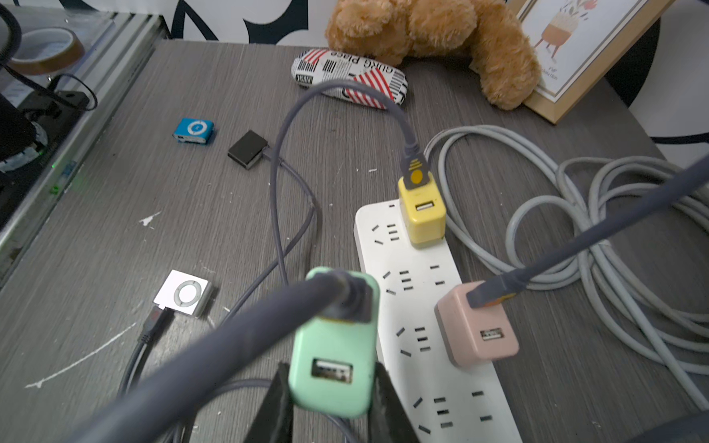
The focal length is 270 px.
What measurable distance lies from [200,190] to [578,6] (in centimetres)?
48.0

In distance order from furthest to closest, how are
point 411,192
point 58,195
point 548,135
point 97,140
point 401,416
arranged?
point 548,135 > point 97,140 > point 58,195 > point 411,192 > point 401,416

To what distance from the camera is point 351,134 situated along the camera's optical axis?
0.34 metres

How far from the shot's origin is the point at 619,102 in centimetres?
41.6

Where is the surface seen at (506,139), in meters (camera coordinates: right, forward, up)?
(0.184, 0.345, 0.093)

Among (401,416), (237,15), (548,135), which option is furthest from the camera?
(237,15)

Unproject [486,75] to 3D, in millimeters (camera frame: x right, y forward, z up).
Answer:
(173, 371, 180)

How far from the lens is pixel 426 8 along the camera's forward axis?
33.3cm

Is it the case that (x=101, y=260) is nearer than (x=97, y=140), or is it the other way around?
(x=101, y=260)

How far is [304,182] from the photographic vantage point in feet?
0.96

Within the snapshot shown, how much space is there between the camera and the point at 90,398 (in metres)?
0.18

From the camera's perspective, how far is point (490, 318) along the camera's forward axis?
170 millimetres

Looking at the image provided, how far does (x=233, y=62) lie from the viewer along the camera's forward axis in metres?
0.40

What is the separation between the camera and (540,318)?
0.25 m

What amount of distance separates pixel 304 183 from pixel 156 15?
0.45m

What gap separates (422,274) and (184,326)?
203mm

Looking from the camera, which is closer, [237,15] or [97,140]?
[97,140]

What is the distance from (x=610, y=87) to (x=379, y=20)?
14.45 inches

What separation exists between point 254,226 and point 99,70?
35.1 cm

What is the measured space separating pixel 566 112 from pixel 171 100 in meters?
0.52

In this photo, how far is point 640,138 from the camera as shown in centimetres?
38.3

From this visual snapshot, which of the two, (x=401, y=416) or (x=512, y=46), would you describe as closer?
(x=401, y=416)

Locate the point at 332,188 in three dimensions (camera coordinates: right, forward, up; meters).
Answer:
(-0.026, 0.296, 0.033)
